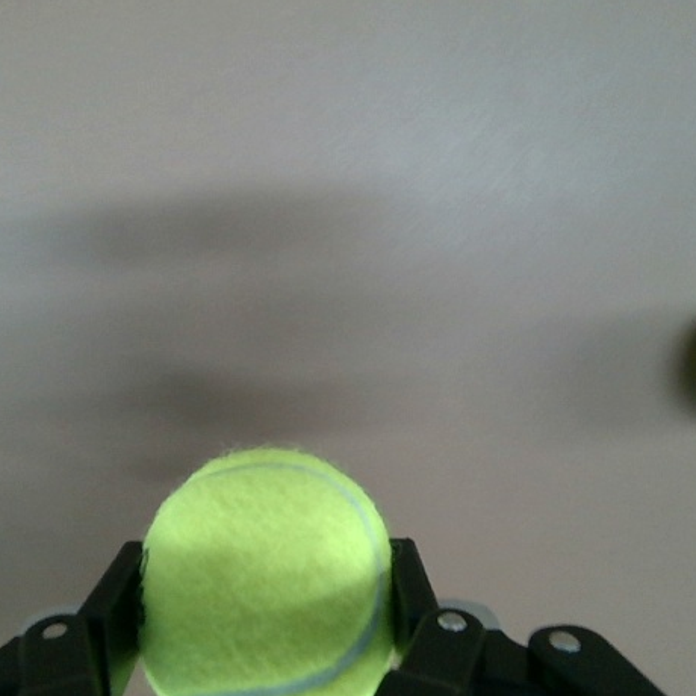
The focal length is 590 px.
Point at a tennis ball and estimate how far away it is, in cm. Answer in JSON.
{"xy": [268, 560], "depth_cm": 12.5}
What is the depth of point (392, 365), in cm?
31.0
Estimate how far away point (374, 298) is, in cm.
30.2
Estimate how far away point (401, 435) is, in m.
0.319
